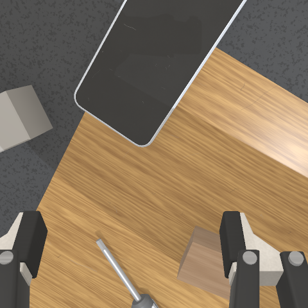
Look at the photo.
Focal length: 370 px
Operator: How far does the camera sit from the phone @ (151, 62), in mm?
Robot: The phone @ (151, 62) sits about 283 millimeters away.
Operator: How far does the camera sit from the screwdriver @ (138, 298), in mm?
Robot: The screwdriver @ (138, 298) sits about 345 millimeters away.
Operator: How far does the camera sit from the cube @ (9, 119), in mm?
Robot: The cube @ (9, 119) sits about 286 millimeters away.
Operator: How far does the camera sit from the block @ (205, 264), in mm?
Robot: The block @ (205, 264) sits about 304 millimeters away.
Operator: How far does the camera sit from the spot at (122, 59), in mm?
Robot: The spot at (122, 59) sits about 287 millimeters away.
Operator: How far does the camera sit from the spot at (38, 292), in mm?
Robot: The spot at (38, 292) sits about 383 millimeters away.
